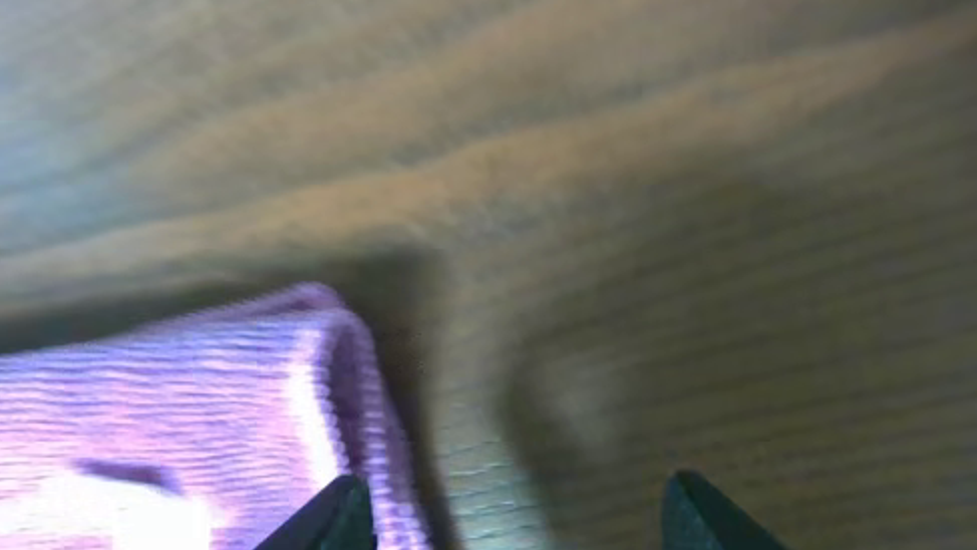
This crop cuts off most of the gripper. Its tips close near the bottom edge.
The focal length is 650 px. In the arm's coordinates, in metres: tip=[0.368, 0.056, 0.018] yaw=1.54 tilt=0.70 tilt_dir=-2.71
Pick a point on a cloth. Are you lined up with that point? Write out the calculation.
Cloth: at (93, 468)
Going straight down, the gripper lands at: (557, 501)
Offset right in the picture ~ -0.091 m
Offset up in the picture ~ 0.003 m
Picture right, in the arm's axes = (cos(yaw), sin(yaw)) = (cos(1.54), sin(1.54)) = (0.031, 1.000)
Picture up, in the arm's axes = (-sin(yaw), cos(yaw)) = (-1.000, 0.031)
Move = offset right * picture right + offset up * picture up = -0.091 * (0.031, 1.000) + 0.003 * (-1.000, 0.031) = (-0.006, -0.091) m
Goal = tip + move = (0.368, 0.056) + (-0.006, -0.091) = (0.362, -0.035) m
Length of the move = sqrt((-0.006)**2 + (-0.091)**2) = 0.091 m
Lined up (within 0.02 m)? 0.091 >= 0.02, so no
